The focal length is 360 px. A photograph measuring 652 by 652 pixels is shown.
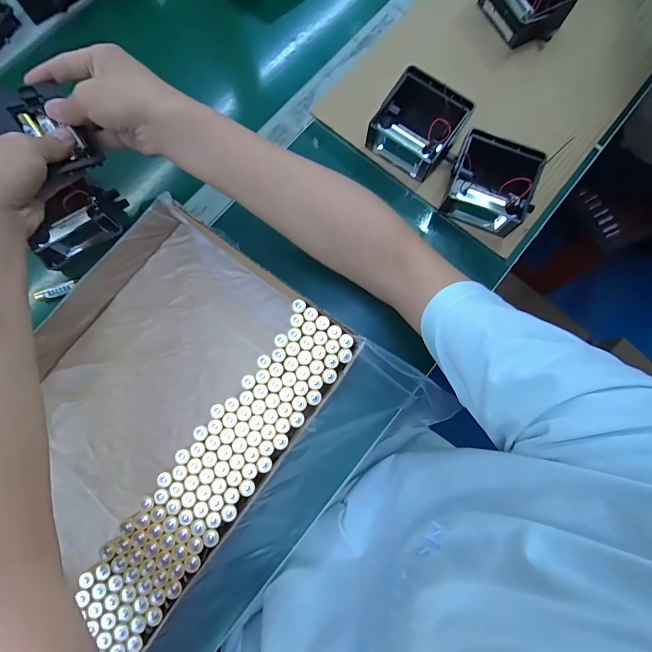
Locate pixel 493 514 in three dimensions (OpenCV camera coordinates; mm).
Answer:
(111, 125, 238)

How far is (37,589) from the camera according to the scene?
22.7cm

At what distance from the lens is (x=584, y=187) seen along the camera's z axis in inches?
29.44

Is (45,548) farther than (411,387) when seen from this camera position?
No

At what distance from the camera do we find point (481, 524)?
242 mm

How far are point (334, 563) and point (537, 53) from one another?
666mm

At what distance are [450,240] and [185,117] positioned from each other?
30.5cm

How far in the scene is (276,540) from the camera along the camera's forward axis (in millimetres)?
352

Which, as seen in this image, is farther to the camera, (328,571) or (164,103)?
(328,571)

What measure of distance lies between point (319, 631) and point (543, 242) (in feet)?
3.47

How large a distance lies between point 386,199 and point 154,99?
263mm

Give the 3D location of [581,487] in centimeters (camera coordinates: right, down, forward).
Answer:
(14.0, 8.8, 19.7)

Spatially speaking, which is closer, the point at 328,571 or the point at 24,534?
the point at 24,534

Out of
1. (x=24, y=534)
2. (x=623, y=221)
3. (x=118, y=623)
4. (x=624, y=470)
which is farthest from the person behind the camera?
(x=623, y=221)

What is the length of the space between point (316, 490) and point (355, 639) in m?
0.13

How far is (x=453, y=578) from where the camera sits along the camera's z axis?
0.737 feet

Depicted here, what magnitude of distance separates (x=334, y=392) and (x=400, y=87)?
352mm

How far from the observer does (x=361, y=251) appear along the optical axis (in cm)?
33.9

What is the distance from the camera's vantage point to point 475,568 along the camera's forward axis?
217 mm

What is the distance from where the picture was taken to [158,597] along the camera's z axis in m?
0.30

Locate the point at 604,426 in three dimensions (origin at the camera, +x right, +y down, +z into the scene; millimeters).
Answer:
(158, 57, 204)

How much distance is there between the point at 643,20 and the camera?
464mm

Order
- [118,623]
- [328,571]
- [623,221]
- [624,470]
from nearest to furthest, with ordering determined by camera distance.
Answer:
[624,470] → [118,623] → [328,571] → [623,221]
